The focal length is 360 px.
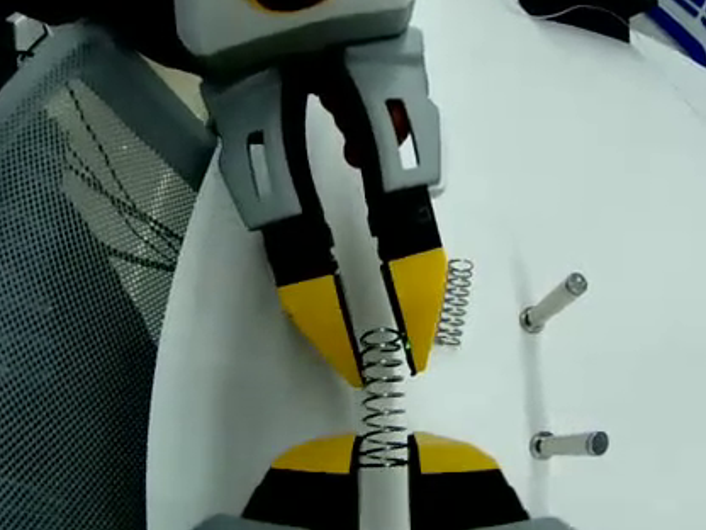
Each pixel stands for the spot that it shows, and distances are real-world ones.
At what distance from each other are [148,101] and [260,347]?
196 mm

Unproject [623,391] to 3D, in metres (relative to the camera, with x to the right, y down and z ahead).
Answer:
(0.172, 0.083, 0.172)

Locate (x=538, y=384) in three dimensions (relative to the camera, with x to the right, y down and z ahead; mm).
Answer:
(107, 70, 180)

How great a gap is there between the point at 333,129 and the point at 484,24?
0.987ft

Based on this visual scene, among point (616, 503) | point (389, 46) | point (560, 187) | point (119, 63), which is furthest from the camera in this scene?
point (560, 187)

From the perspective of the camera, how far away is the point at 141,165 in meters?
0.232

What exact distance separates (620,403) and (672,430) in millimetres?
60

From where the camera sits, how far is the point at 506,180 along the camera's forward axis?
247mm

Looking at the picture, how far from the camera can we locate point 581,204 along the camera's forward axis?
23.8 centimetres

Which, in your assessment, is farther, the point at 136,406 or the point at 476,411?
the point at 136,406

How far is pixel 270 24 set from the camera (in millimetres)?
88

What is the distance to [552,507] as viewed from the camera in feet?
0.477

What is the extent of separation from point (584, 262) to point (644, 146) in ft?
0.661

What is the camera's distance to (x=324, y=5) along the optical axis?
0.085 metres

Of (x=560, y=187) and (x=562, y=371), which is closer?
(x=562, y=371)

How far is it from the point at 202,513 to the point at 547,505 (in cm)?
19.4

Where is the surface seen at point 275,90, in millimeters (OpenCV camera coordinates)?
(-28, -61, 114)

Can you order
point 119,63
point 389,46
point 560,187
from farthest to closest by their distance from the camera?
point 560,187
point 119,63
point 389,46

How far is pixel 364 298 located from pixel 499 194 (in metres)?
0.126

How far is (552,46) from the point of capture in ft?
1.183

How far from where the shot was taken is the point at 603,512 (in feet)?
0.451

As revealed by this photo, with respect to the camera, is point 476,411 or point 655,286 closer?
point 476,411

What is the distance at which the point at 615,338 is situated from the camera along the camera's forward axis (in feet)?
0.617
